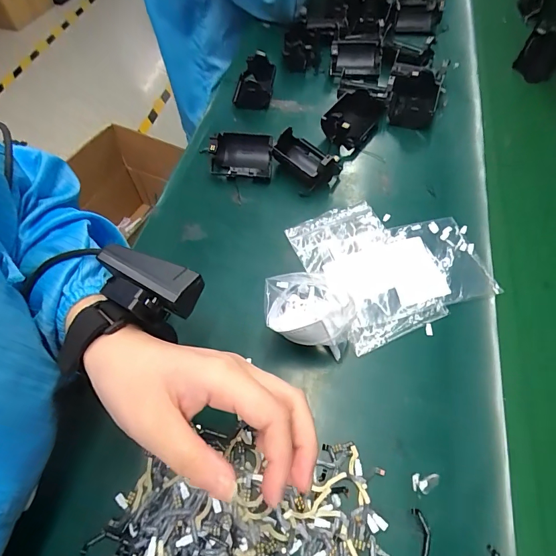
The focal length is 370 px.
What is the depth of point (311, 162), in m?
0.401
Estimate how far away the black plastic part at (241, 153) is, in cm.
42.9
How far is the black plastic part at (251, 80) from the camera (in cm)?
50.5
